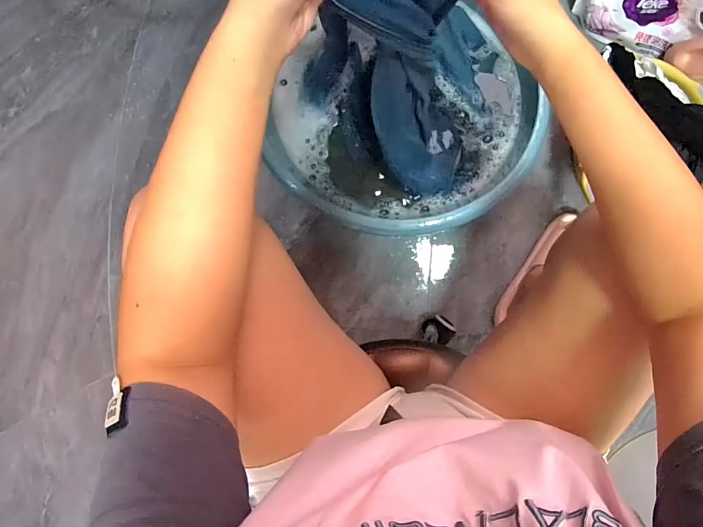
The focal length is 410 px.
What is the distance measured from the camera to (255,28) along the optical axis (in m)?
0.203

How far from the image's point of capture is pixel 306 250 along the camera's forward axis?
76.8 centimetres

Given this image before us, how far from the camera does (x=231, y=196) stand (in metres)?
0.244

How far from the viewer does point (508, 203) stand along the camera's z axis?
728mm

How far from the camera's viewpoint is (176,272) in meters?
0.236

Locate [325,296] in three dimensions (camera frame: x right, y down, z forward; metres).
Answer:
(-0.049, 0.062, 0.772)

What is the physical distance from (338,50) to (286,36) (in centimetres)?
42.5

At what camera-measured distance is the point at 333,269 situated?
769 mm

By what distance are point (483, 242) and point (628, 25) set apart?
577mm

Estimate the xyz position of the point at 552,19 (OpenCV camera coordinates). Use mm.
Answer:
(130, -164, 211)

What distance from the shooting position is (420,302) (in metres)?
0.743

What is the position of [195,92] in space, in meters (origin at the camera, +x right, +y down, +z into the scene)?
(-0.096, -0.102, 0.218)

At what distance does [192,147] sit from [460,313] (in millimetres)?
612

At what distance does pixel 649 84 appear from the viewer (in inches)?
19.78

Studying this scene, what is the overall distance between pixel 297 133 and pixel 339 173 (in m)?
0.097

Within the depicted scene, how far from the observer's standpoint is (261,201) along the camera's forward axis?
75.1 centimetres
